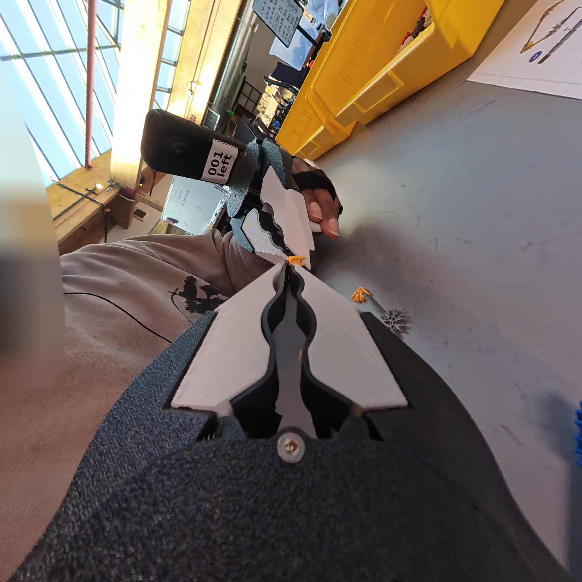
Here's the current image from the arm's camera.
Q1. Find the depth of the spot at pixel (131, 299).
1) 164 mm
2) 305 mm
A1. 2

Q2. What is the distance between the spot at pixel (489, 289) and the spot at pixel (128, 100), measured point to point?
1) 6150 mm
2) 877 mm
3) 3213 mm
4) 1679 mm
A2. 1

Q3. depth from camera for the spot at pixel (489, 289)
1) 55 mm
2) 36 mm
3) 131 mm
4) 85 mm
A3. 3

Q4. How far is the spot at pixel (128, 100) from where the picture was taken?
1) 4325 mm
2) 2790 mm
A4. 1

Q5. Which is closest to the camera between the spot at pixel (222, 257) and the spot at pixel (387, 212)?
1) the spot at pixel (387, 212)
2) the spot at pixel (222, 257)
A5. 1

